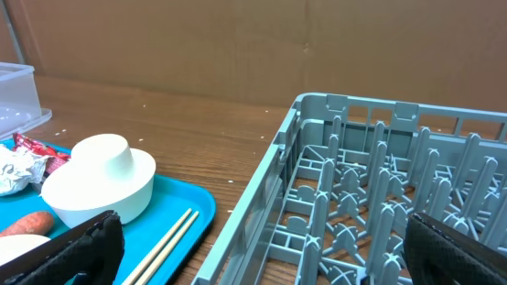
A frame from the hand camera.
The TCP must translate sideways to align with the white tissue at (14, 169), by thirty-one centimetres left.
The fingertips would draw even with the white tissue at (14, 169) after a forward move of twenty-four centimetres.
